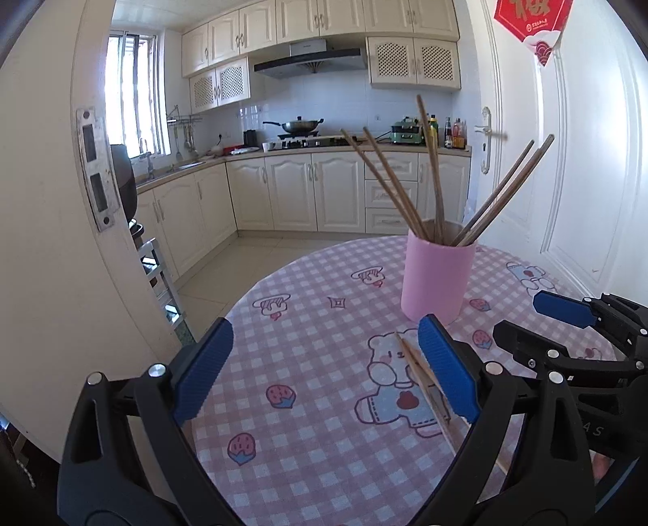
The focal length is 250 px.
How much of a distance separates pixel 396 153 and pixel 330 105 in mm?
884

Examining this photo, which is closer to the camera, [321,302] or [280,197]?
[321,302]

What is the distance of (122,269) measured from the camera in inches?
8.84

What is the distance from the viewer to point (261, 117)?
2.238 meters

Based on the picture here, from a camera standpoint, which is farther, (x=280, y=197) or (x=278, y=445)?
(x=280, y=197)

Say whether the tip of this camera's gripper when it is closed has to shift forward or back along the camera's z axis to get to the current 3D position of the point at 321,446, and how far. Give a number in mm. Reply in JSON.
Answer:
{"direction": "forward", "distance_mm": 27}

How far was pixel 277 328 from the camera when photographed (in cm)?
29.1

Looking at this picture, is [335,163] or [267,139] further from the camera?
[267,139]

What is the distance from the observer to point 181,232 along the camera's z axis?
5.106 ft

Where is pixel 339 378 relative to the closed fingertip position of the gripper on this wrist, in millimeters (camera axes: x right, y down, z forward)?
(13, 92, 92)

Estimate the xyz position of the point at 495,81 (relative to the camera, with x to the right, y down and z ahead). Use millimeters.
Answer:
(557, -554, 536)

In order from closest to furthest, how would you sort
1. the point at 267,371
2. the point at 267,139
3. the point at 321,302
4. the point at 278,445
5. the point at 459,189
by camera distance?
the point at 278,445 < the point at 267,371 < the point at 321,302 < the point at 459,189 < the point at 267,139

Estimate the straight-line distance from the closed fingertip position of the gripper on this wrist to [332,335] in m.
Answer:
0.160

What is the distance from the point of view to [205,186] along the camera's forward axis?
1769 mm

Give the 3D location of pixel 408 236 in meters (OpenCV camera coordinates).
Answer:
(0.090, -0.014, 0.262)

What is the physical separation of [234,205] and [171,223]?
0.787 meters

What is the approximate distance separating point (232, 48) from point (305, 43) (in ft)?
2.291

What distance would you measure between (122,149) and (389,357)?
843 millimetres

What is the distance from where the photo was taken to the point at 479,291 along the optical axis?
315 mm

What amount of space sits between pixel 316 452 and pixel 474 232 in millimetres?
254

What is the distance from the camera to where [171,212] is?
143.6 cm

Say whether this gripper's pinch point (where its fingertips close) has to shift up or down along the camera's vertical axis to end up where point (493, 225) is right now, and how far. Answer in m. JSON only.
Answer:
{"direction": "up", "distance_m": 0.120}

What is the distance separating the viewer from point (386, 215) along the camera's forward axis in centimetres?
190.4

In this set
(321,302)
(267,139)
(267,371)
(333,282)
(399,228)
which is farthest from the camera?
(267,139)

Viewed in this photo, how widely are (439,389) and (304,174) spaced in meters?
1.875

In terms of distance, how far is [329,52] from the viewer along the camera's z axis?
147.6 centimetres

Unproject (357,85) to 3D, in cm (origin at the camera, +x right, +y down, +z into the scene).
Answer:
(28.5, -148.9, 190.6)
